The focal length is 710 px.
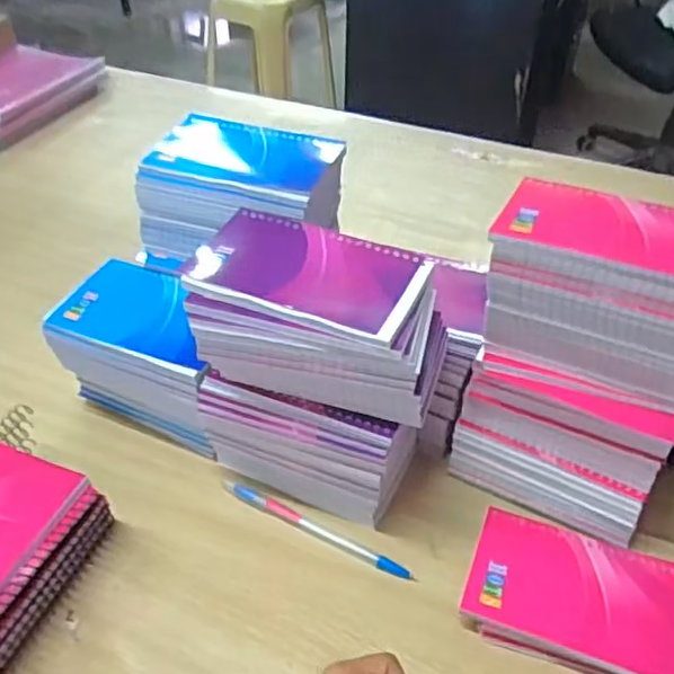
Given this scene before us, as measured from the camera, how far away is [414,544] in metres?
0.490

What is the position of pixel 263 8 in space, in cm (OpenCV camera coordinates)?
(-25.2, -112.3, 242.5)

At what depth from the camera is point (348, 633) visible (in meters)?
0.436

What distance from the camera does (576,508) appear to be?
49.3 cm

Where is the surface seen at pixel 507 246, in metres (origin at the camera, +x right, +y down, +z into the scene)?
(0.098, -0.052, 0.407)

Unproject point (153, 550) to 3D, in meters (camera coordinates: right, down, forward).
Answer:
(-0.124, 0.145, 0.481)

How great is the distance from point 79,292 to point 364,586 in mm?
296

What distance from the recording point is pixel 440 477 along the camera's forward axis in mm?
534

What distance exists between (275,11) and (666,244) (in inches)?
91.14

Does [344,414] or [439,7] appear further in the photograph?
[439,7]

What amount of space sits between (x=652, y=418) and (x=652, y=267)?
0.362 ft

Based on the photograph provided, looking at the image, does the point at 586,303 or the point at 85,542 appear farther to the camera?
the point at 85,542

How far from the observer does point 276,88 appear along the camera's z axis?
2.569m

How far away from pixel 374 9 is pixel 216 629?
2.423 meters

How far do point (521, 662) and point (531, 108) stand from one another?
2584 millimetres

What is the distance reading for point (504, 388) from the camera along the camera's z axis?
47.8 centimetres

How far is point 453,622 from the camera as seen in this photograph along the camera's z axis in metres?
0.447

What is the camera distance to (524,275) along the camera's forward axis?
1.358ft

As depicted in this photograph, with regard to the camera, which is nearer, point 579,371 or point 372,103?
point 579,371

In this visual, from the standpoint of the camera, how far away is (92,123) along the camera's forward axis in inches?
39.55

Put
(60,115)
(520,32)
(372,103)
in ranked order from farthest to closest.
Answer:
1. (372,103)
2. (520,32)
3. (60,115)

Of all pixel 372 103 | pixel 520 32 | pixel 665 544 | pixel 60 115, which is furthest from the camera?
pixel 372 103

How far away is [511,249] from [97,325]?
0.966 feet
